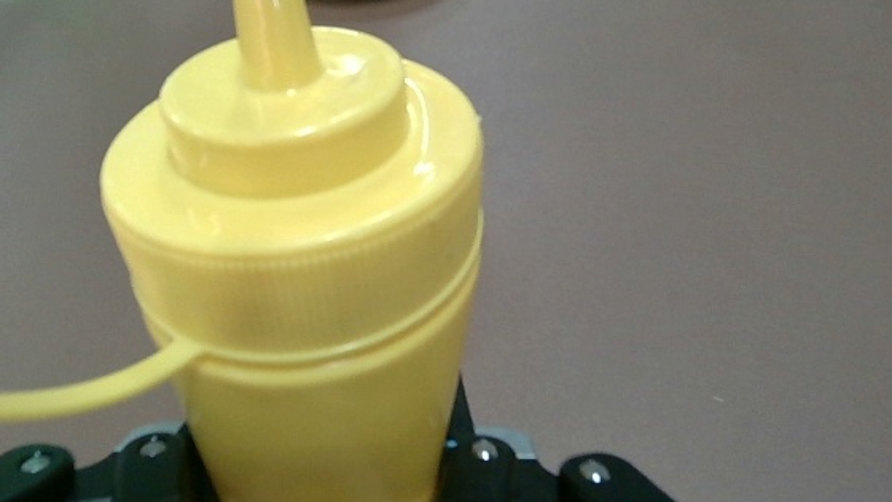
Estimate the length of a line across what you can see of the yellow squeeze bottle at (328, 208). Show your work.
Actual span: about 5.4 cm
Opposite edges: (103, 204), (479, 211)
Span in the image = sqrt((479 - 103)^2 + (211 - 204)^2) = 376 px
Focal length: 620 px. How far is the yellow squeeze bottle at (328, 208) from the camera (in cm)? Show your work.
Distance from the camera = focal length * actual span / span in the image = 620 * 5.4 / 376 = 8.9 cm
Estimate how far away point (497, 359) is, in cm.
30.3
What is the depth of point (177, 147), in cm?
8.5
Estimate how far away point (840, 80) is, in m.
0.407
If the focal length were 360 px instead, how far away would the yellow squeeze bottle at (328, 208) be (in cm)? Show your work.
Distance from the camera = focal length * actual span / span in the image = 360 * 5.4 / 376 = 5.2 cm
